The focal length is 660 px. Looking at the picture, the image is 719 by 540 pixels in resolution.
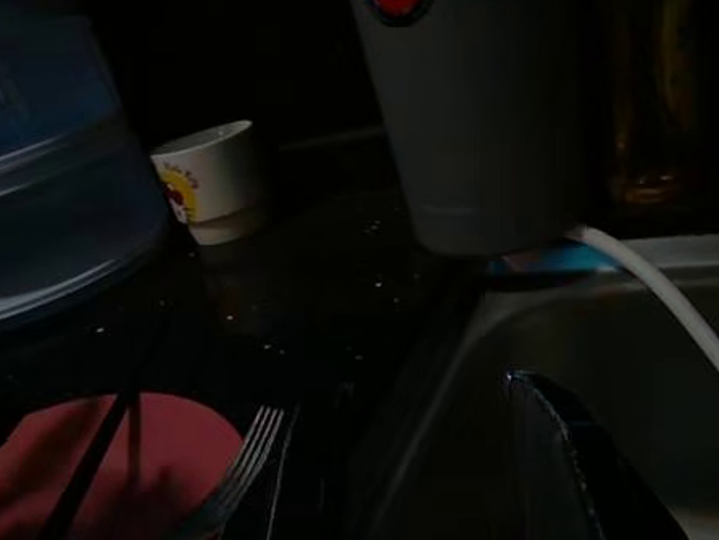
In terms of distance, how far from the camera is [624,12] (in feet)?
1.144

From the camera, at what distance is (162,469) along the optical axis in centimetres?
24.8

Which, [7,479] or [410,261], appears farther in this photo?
[410,261]

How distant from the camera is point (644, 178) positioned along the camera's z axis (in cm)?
38.5

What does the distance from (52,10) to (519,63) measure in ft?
1.157

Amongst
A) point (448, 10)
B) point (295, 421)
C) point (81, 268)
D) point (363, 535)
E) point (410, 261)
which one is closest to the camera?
point (295, 421)

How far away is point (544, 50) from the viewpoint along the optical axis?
0.336 metres

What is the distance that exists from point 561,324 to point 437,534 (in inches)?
5.65

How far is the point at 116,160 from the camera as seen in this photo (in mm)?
536

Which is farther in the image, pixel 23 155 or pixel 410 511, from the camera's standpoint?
pixel 23 155

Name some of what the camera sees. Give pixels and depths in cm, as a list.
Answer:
- grey jug [469, 76]: 34.0 cm
- fork [211, 505]: 21.8 cm

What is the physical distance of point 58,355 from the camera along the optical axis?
0.403m

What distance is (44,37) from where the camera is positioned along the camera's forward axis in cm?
50.1

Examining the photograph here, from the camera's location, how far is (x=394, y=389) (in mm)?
297

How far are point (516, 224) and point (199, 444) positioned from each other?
0.213 m

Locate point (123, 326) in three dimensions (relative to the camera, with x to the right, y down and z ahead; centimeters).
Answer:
(-15.1, 3.6, 42.2)

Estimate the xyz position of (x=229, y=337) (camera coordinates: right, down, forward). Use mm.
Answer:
(-71, 37, 359)
